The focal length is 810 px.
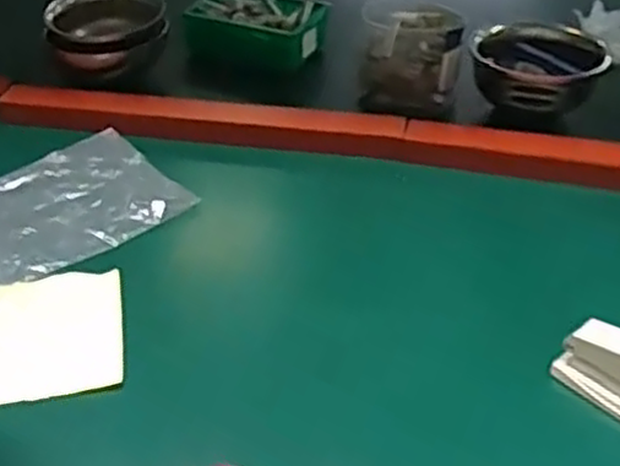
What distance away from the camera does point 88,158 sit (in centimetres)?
69.6

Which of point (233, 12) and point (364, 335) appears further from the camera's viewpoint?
point (233, 12)

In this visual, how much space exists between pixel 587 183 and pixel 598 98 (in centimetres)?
26.1

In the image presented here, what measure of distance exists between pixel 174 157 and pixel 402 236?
0.23 meters

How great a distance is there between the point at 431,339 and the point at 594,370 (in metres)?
0.10

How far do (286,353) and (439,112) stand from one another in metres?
0.36

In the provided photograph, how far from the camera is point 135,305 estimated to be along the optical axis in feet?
1.87

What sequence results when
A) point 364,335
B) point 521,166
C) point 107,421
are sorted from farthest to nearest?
point 521,166
point 364,335
point 107,421

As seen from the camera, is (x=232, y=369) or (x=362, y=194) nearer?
(x=232, y=369)

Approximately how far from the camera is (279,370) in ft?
1.79

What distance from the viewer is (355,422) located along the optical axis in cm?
54.6

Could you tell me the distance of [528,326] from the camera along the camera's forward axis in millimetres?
587

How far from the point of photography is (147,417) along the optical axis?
1.667 ft

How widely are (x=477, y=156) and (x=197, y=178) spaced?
24.3cm

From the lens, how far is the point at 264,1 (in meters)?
0.90

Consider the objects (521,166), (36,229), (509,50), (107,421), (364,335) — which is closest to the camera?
(107,421)

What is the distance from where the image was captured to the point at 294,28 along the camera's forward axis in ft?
2.84

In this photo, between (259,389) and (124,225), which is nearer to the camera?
(259,389)

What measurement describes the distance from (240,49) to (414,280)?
0.40 metres

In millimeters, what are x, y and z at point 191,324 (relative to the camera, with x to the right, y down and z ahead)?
(-82, 63, 558)

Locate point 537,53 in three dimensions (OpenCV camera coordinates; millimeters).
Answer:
(216, -173, 797)

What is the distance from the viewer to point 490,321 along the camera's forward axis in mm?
586

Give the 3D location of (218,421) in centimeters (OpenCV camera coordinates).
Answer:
(-5.9, 11.9, 51.9)
